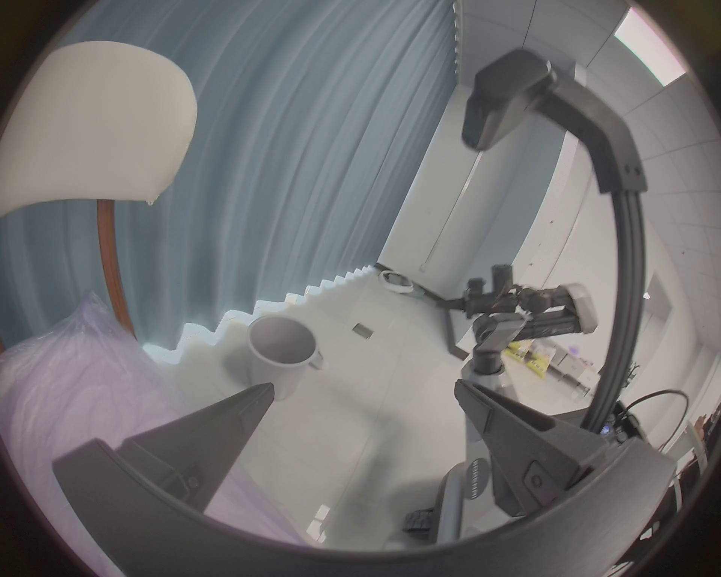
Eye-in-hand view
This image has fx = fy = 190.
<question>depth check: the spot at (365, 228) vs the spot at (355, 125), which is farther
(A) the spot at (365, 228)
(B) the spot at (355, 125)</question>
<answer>(A)</answer>
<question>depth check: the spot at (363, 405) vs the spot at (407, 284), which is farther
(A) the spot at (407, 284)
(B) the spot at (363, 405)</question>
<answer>(A)</answer>
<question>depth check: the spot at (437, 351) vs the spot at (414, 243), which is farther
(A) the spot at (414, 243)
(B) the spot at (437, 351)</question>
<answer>(A)</answer>
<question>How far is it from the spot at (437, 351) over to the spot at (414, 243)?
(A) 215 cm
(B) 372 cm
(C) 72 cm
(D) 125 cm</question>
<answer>(D)</answer>
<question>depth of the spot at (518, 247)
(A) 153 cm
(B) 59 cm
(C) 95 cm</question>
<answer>(C)</answer>
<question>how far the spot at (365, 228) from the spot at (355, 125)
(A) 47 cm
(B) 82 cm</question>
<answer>(B)</answer>
